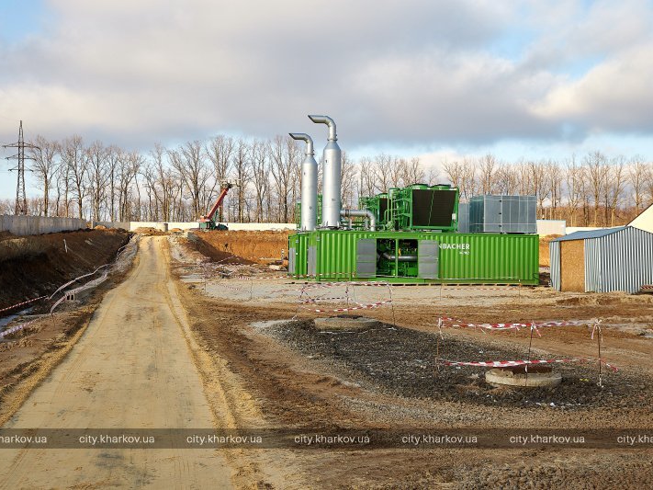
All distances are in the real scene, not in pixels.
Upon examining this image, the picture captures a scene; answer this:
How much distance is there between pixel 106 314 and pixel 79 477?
15.1m

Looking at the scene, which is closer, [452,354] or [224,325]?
[452,354]

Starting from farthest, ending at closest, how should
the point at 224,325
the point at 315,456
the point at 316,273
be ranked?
the point at 316,273, the point at 224,325, the point at 315,456

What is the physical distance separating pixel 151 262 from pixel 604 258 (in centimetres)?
3388

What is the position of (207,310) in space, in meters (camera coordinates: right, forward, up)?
(-4.42, 21.95, -2.41)

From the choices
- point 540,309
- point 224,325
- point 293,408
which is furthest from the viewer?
point 540,309

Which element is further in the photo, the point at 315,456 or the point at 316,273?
the point at 316,273

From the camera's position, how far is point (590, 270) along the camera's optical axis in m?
28.5

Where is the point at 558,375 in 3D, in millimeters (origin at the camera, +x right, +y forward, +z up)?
(3848, 9786, -2160)

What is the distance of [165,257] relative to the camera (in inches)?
2036

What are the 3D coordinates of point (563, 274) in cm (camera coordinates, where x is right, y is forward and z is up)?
(1233, 3076, -153)

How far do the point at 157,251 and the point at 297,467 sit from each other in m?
53.4

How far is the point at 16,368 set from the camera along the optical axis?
1115 centimetres

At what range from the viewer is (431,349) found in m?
13.3

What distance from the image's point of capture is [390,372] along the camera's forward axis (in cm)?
1117

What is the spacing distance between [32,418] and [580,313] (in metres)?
18.7

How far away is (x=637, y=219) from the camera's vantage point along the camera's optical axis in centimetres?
4698

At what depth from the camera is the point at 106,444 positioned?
6877 millimetres

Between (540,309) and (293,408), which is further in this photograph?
(540,309)

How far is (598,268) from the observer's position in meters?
28.1

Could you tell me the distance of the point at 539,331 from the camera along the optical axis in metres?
16.8

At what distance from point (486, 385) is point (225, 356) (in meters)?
5.72

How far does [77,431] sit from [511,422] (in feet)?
18.2
